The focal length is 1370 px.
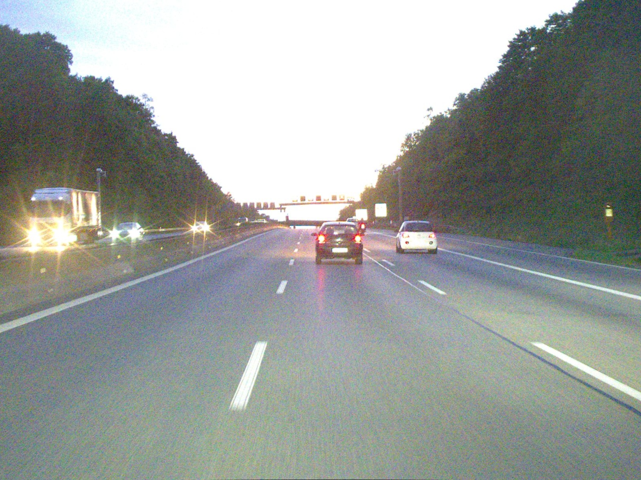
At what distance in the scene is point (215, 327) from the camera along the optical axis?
19313 mm

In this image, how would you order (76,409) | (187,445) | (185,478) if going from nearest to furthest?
(185,478) < (187,445) < (76,409)

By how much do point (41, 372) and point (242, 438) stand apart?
184 inches

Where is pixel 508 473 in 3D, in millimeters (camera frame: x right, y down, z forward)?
(1150, 1418, 8375)

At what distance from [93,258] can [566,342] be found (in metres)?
15.5

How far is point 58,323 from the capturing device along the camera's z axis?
19.6 m

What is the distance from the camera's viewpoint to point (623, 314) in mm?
22894

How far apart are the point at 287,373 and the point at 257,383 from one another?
973 mm

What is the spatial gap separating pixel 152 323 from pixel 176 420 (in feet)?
31.5

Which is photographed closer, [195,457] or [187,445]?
[195,457]

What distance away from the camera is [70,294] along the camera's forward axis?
26775 mm

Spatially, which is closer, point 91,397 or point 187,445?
point 187,445

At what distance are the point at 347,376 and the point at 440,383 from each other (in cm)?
99

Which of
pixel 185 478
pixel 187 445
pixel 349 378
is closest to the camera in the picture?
pixel 185 478

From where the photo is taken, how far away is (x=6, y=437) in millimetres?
9601

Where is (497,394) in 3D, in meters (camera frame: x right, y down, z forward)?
(1.57, 1.37, 12.21)

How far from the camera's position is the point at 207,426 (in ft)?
33.2

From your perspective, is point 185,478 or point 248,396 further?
point 248,396

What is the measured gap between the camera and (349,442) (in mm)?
9421

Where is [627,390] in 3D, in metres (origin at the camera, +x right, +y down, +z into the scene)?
(2.81, 1.37, 12.54)

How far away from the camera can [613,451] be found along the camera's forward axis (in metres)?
9.25

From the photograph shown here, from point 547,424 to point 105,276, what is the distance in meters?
22.1

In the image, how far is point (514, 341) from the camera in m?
17.5
